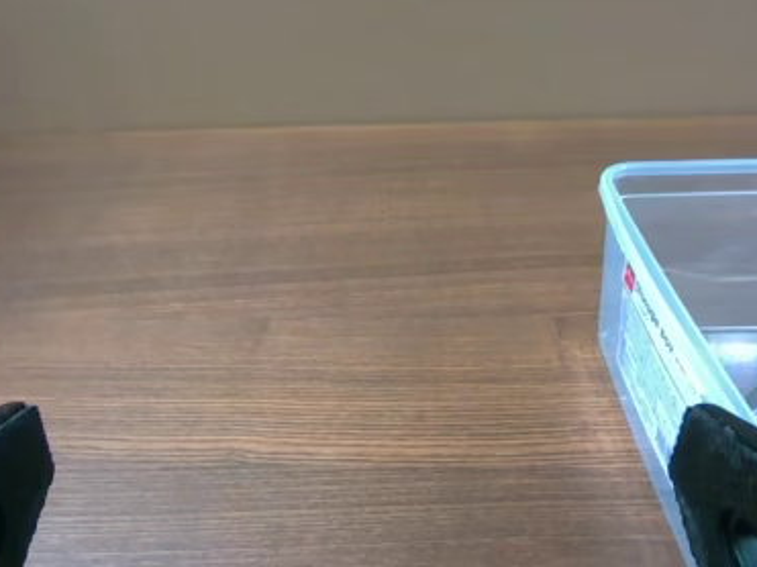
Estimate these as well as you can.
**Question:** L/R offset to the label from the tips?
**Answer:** 112 mm right.

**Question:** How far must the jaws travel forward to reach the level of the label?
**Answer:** About 123 mm.

